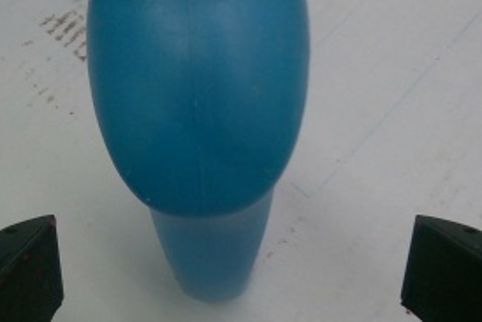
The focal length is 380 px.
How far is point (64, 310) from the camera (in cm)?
22.4
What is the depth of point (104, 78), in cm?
8.3
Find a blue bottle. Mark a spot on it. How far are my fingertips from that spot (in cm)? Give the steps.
Where the fingertips would meet: at (225, 231), depth: about 11.2 cm
Blue bottle: at (199, 60), depth: about 7.5 cm
Forward = object depth - fingertip depth = 7.5 - 11.2 = -3.7 cm
Right of the fingertips: about -0.8 cm
Down from the fingertips: about -3.6 cm
Straight-line distance = sqrt(forward^2 + right^2 + down^2) = sqrt((-3.7)^2 + (-0.8)^2 + (-3.6)^2) = 5.2 cm
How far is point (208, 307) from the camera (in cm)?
21.8
